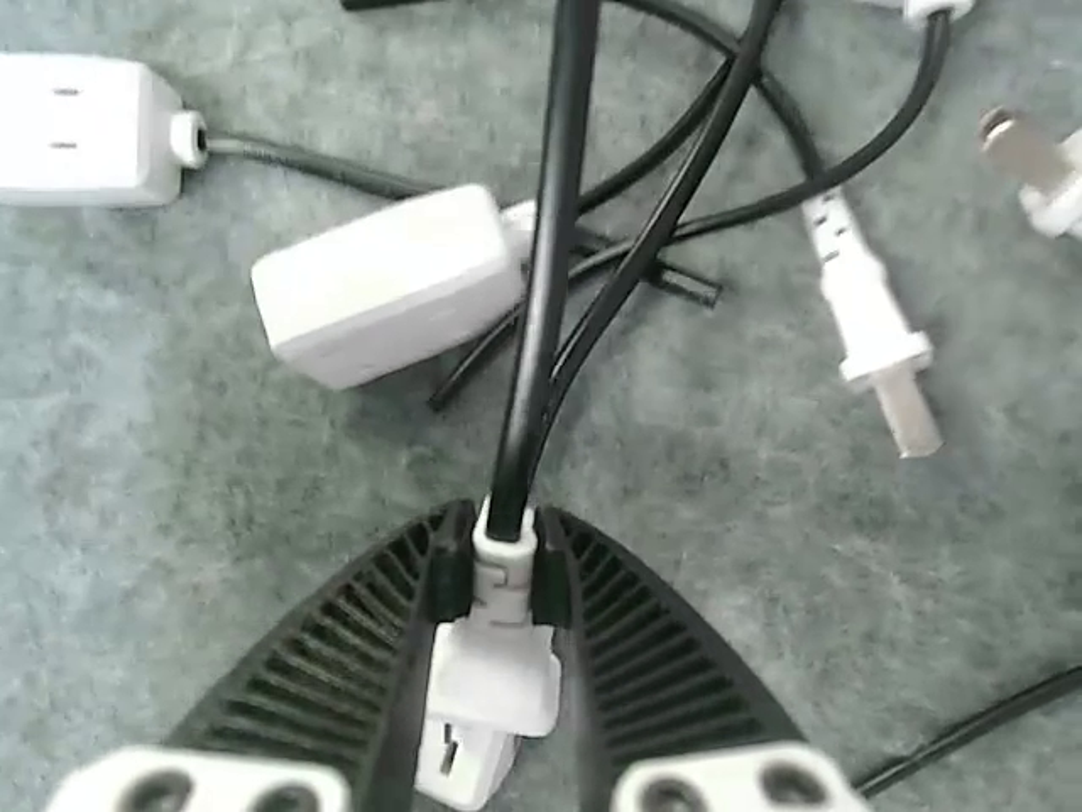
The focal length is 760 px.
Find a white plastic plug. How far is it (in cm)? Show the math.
Position in the image: (95, 134)
Endpoints: (103, 58), (103, 205)
Span in pixels = 205 - 58 = 147 px
True span ≈ 3.4 cm
Depth = focal length * true span / span in pixels = 760 * 3.4 / 147 = 17.6 cm
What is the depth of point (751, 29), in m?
0.155
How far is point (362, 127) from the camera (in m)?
0.182
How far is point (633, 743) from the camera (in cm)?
8.2
